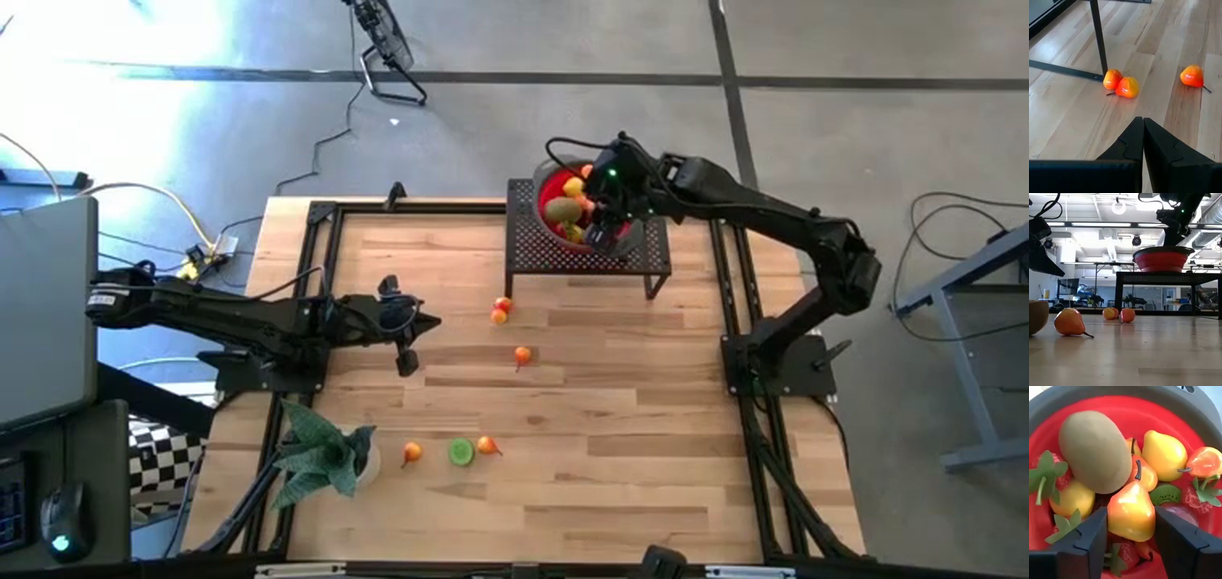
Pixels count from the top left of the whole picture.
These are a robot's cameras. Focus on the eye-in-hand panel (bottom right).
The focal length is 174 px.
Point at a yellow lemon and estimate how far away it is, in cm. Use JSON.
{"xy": [1164, 454], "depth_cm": 15.4}
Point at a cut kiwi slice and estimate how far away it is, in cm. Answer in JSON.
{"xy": [1165, 494], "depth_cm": 16.4}
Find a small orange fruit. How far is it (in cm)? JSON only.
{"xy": [1207, 462], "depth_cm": 15.0}
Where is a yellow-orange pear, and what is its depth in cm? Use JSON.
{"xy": [1130, 510], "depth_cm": 9.1}
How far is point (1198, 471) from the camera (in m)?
0.151
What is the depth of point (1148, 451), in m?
0.159
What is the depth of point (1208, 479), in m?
0.151
